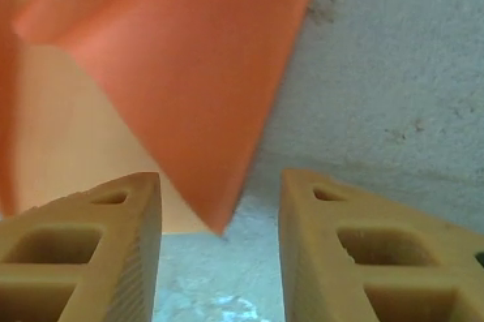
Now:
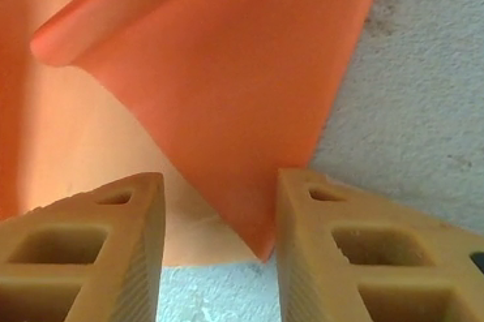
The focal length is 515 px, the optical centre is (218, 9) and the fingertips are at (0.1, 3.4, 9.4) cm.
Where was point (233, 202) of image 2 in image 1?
[194, 180]
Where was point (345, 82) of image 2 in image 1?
[293, 66]
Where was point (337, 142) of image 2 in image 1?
[289, 121]
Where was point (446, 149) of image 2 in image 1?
[383, 124]
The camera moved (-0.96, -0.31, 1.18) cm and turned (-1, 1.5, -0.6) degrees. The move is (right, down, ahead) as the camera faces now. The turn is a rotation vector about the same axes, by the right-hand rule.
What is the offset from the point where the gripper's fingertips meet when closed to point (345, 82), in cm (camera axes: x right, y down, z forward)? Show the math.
Match in image 1: (293, 66)
Lens distortion: small
Without the rotation = (293, 66) rotated by (1, -1.5, 0.6) degrees = (279, 57)
Parallax in x = 279 − 345 = -66 px
Pixels from centre = 279 − 218 = 61 px
Depth = (focal length × move right − pixels from centre × move ahead) / parallax = (515 × (-0.96) − 61 × 1.18) / (-66) = (-494.4 − 71.98) / (-66) = -566.38 / (-66) = 8.6 cm
Right of the camera = (x − centre x) × depth / focal length = (345 − 218) × 8.6 / 515 = 2.1 cm
Down from the camera = (y − centre y) × depth / focal length = (82 − 9) × 8.6 / 515 = 1.2 cm
From the fingertips = (right, down, depth) − fingertips = (2.1, 1.2, 8.6) − (0.1, 3.4, 9.4) = (2.0, -2.2, -0.8) cm
Is that point where the fingertips would close? no
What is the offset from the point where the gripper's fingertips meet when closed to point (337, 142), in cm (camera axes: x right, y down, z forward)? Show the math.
Match in image 1: (289, 121)
Lens distortion: small
Without the rotation = (289, 121) rotated by (1, -1.5, 0.6) degrees = (274, 112)
Parallax in x = 274 − 337 = -63 px
Pixels from centre = 274 − 218 = 56 px
Depth = (focal length × move right − pixels from centre × move ahead) / parallax = (515 × (-0.96) − 56 × 1.18) / (-63) = (-494.4 − 66.08) / (-63) = -560.48 / (-63) = 8.9 cm
Right of the camera = (x − centre x) × depth / focal length = (337 − 218) × 8.9 / 515 = 2.1 cm
Down from the camera = (y − centre y) × depth / focal length = (142 − 9) × 8.9 / 515 = 2.3 cm
From the fingertips = (right, down, depth) − fingertips = (2.1, 2.3, 8.9) − (0.1, 3.4, 9.4) = (2.0, -1.1, -0.5) cm
Is that point where the fingertips would close? maybe
